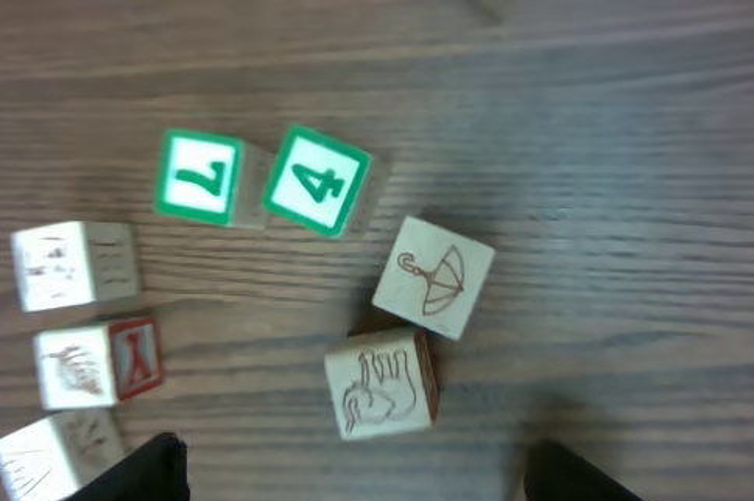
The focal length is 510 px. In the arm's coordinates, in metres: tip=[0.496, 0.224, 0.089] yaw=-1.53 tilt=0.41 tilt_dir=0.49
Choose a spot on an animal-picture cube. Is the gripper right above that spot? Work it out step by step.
Animal-picture cube: pixel (382, 391)
Where the gripper would land: (408, 377)
Gap right in the image ≈ -0.009 m
Gap up in the image ≈ -0.006 m
Image right, in the arm's axes = (cos(yaw), sin(yaw)) = (cos(-1.53), sin(-1.53)) = (0.041, -0.999)
Image up, in the arm's axes = (-sin(yaw), cos(yaw)) = (0.999, 0.041)
Move = gap right * image right + gap up * image up = -0.009 * (0.041, -0.999) + (-0.006) * (0.999, 0.041) = (-0.006, 0.009) m
Goal = tip + move = (0.496, 0.224) + (-0.006, 0.009) = (0.490, 0.233) m
Distance to move = sqrt((-0.006)^2 + 0.009^2) = 0.011 m
Lined up (within 0.02 m)? 0.011 < 0.02, so yes
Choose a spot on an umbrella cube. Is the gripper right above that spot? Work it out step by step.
Umbrella cube: pixel (435, 276)
Where the gripper would land: (408, 377)
Gap right in the image ≈ 0.007 m
Gap up in the image ≈ 0.032 m
Image right, in the arm's axes = (cos(yaw), sin(yaw)) = (cos(-1.53), sin(-1.53)) = (0.041, -0.999)
Image up, in the arm's axes = (-sin(yaw), cos(yaw)) = (0.999, 0.041)
Move = gap right * image right + gap up * image up = 0.007 * (0.041, -0.999) + 0.032 * (0.999, 0.041) = (0.032, -0.006) m
Goal = tip + move = (0.496, 0.224) + (0.032, -0.006) = (0.528, 0.218) m
Distance to move = sqrt(0.032^2 + (-0.006)^2) = 0.033 m
Lined up (within 0.02 m)? 0.033 >= 0.02, so no
